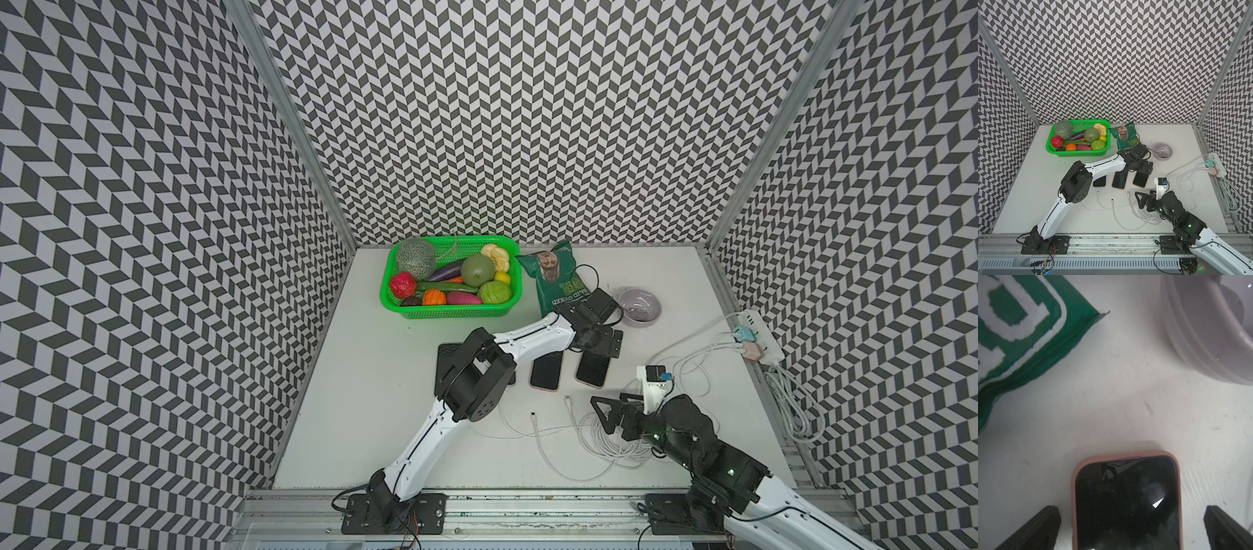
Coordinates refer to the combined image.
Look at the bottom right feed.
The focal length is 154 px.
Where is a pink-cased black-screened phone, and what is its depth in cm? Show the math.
Location: (1126, 489)
Endpoints: (1071, 502), (1181, 500)
Size in pixels = √((1181 − 1071)² + (502 − 500)²) = 110 px
Physical size ≈ 7.4 cm
Distance from the camera = focal length × physical size ÷ size in pixels = 154 × 7.4 ÷ 110 = 10.4 cm
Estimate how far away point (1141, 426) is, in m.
0.114
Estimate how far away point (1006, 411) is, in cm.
9.0
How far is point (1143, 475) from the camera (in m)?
0.103
